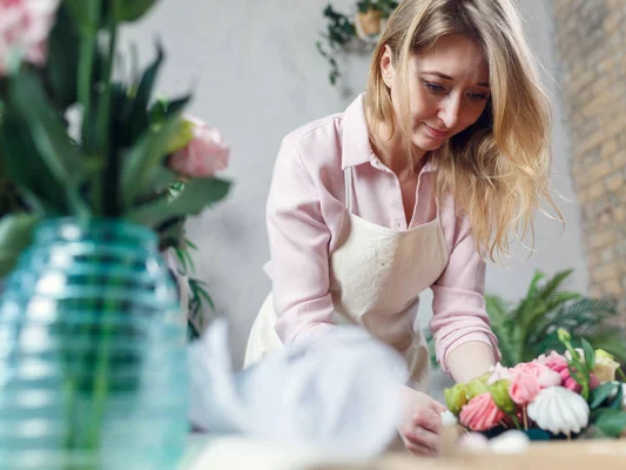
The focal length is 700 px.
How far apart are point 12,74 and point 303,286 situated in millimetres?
1022

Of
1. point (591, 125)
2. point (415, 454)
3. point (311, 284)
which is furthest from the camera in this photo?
point (591, 125)

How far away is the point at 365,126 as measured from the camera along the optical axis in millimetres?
1630

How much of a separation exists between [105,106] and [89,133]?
26 mm

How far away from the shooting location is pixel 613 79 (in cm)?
419

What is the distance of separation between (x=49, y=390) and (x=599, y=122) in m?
4.35

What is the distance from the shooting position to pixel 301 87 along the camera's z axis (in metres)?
4.21

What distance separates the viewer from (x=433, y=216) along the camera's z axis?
1722 millimetres

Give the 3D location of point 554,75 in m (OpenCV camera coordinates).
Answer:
(1.61, -1.06, 4.67)

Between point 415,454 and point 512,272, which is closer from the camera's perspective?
point 415,454

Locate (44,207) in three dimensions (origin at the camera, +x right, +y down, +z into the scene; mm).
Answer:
(-197, -20, 512)

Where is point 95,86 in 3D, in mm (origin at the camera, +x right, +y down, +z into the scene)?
(-171, -117, 551)

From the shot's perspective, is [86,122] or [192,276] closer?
[86,122]

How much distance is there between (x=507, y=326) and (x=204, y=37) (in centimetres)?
240

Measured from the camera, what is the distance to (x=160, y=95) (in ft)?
2.49

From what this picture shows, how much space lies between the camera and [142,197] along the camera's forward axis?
1.91 feet

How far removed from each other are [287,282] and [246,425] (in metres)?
0.95

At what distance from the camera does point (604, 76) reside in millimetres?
4268

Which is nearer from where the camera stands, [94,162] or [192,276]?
[94,162]

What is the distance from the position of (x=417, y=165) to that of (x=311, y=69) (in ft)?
8.67

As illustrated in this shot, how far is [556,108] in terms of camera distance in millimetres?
4642

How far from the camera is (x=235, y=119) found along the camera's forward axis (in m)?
4.12

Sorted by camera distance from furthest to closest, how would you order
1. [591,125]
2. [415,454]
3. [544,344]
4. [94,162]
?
[591,125] > [544,344] > [415,454] > [94,162]
